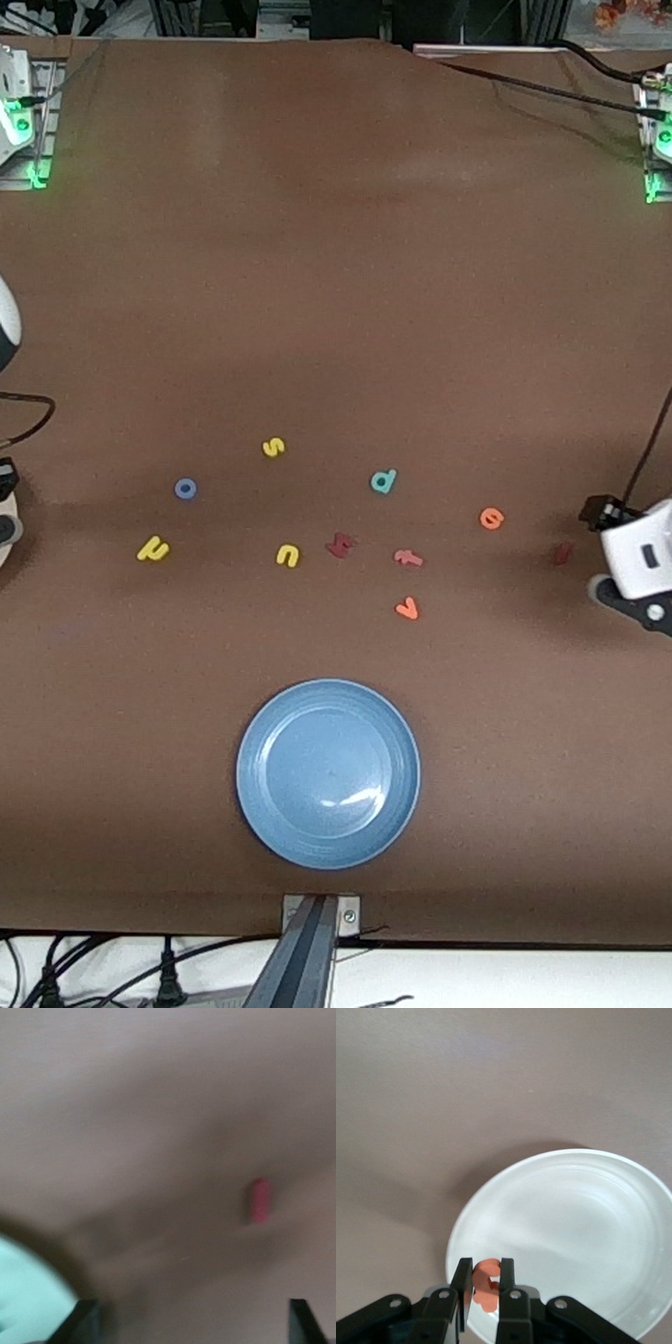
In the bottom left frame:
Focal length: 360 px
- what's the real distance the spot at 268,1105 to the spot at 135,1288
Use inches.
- That's roughly 5.7 inches.
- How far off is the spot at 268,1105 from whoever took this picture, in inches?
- Its depth is about 8.1 inches.
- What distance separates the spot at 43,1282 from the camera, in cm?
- About 21.6 centimetres.
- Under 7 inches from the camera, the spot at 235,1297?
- No
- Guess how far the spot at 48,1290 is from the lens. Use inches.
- It's about 8.7 inches away.
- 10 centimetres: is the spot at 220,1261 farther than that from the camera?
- Yes
